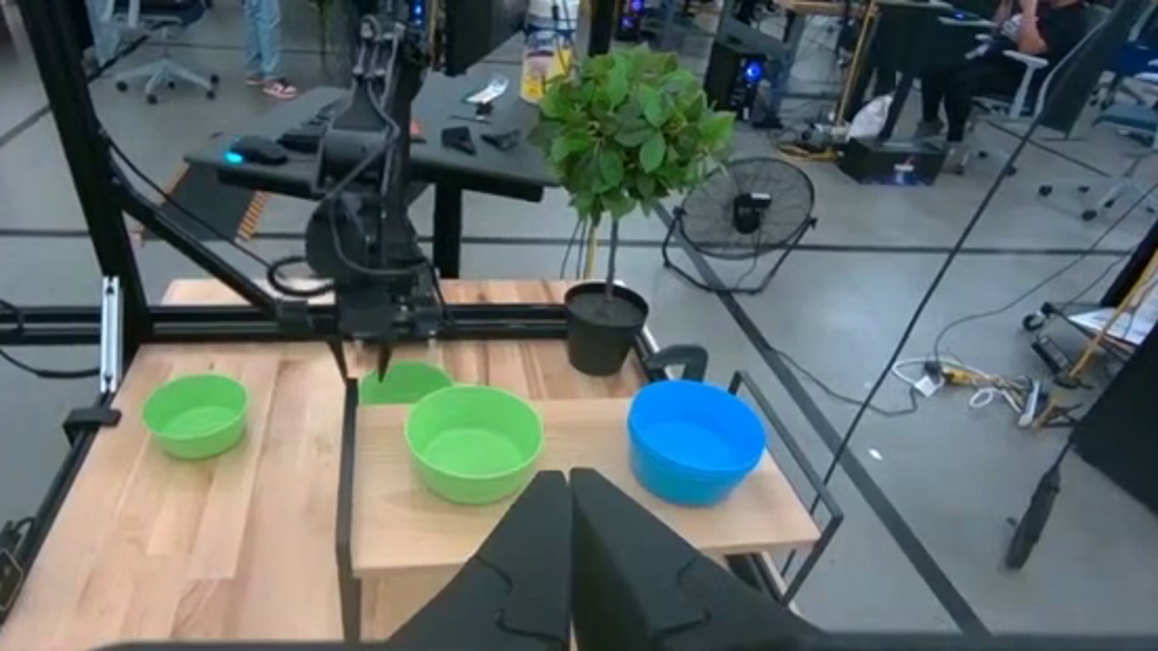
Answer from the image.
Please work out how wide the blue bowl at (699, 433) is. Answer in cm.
About 11.5 cm
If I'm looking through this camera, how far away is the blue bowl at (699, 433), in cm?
About 62.8 cm
